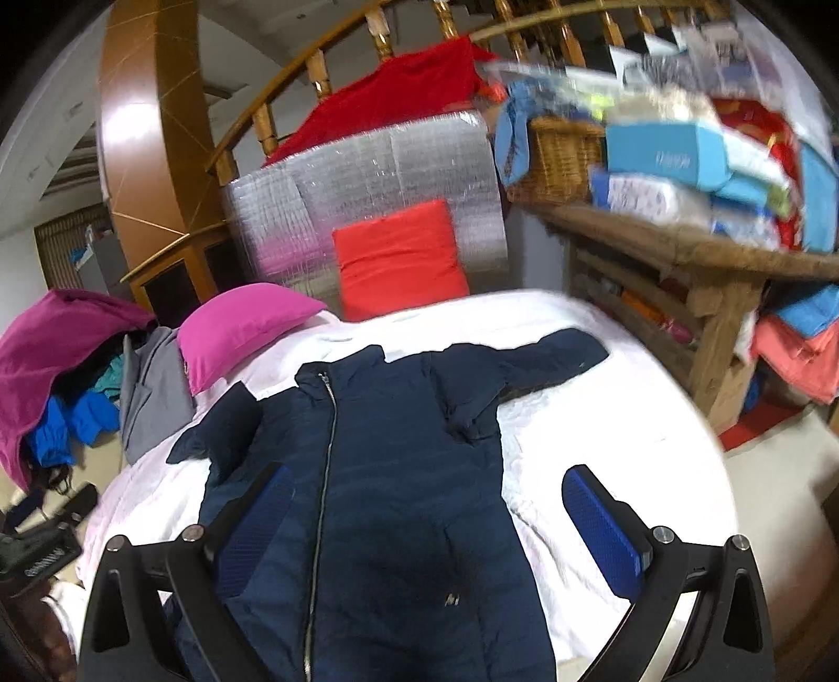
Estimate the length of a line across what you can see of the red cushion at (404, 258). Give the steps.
True size ≈ 38.6 cm
Edges: (340, 274), (456, 246)
Size in pixels = √((456 - 340)² + (274 - 246)²) = 119 px
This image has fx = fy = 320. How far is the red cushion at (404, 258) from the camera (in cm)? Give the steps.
Depth = focal length × true size / size in pixels = 320 × 38.6 / 119 = 103.8 cm
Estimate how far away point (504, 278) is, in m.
1.140
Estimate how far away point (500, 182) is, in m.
0.942
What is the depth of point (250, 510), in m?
0.080
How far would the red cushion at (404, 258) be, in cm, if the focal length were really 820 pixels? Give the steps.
Depth = focal length × true size / size in pixels = 820 × 38.6 / 119 = 266.0 cm
